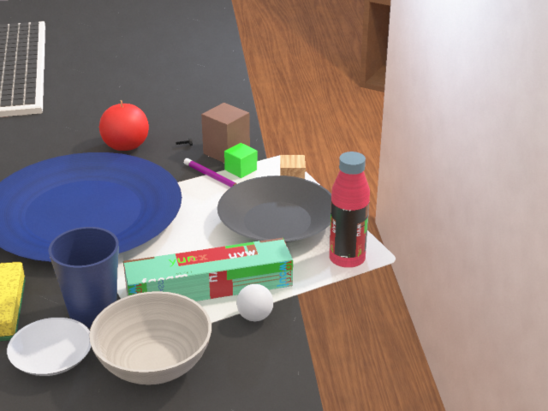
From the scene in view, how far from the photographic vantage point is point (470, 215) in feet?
5.088

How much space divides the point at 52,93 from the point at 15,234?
1.384 feet

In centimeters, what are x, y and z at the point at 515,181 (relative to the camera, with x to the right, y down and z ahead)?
(34.7, -3.5, 133.4)

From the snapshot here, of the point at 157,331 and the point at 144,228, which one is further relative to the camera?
the point at 144,228

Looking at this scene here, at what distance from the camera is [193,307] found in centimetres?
100.9

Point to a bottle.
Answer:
(349,212)

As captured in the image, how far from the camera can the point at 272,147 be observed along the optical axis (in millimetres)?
2634

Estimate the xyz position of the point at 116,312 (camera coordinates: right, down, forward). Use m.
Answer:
(-0.172, 0.117, 1.009)

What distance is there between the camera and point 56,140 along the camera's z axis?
55.28 inches

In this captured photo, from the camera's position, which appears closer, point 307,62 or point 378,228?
point 378,228

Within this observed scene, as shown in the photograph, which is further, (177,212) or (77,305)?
(177,212)

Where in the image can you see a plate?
[86,200]

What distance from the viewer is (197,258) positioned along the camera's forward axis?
1.087 meters

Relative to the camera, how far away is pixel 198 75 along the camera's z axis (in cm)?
159.3

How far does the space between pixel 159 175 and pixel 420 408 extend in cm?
79.7

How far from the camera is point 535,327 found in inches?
50.89

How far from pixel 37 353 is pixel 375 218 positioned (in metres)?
1.429

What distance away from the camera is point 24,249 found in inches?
45.08

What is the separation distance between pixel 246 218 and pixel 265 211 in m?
0.031
